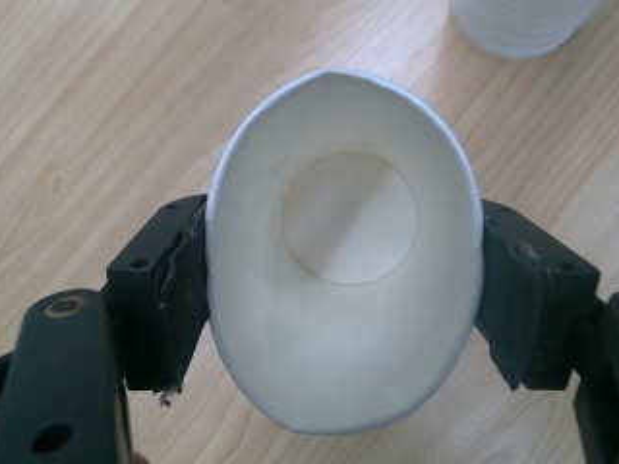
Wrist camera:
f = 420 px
camera range to the single white paper cup (metres): 0.128
width (the single white paper cup) (metres): 0.061
